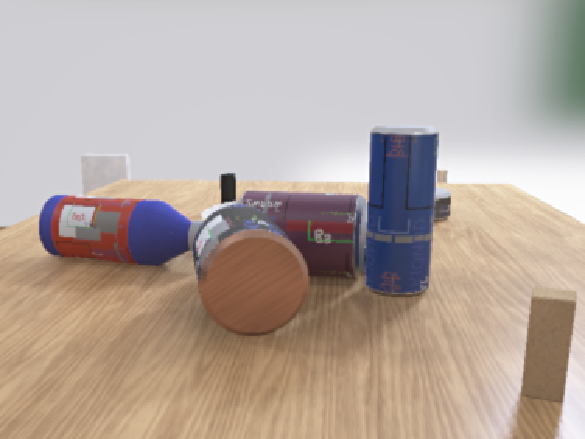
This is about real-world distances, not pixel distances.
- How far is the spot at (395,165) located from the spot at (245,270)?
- about 0.156 m
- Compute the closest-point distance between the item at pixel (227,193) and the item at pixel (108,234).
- about 0.249 m
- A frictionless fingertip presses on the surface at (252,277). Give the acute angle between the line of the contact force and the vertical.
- about 90 deg
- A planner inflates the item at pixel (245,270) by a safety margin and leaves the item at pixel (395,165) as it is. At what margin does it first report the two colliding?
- about 0.068 m
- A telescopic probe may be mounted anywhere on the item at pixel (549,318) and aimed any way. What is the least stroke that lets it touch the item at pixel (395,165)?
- about 0.161 m
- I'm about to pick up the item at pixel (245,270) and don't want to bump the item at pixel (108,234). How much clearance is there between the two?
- about 0.062 m
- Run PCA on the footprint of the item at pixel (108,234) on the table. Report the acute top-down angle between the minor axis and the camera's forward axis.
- about 18 deg
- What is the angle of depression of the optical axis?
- about 11 deg
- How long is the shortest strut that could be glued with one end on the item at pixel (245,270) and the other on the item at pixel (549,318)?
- about 0.143 m
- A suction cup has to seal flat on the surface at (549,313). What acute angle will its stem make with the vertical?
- about 90 deg
